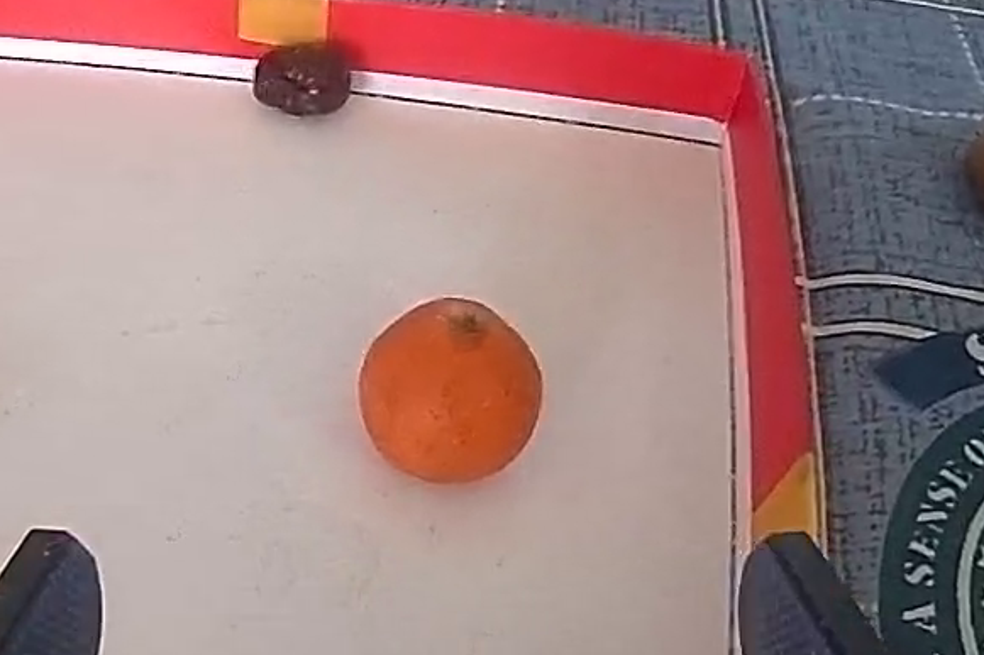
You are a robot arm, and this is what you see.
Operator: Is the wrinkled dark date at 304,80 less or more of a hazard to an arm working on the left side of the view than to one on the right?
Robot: more
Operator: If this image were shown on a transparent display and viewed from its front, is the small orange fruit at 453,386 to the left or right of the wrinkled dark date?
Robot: right
